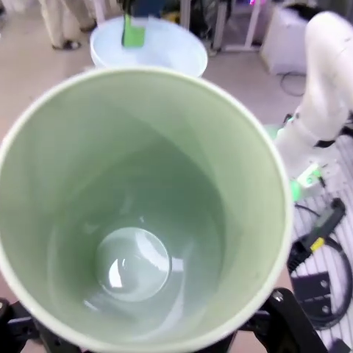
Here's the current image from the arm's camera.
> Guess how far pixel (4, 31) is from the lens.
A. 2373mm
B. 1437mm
A
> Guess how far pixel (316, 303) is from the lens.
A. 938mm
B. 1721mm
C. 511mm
C
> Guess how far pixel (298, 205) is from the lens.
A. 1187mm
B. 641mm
B
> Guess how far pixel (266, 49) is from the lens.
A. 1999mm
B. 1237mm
A
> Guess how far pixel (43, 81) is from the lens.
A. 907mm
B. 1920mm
B
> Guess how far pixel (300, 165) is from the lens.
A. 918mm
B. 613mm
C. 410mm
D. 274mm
B
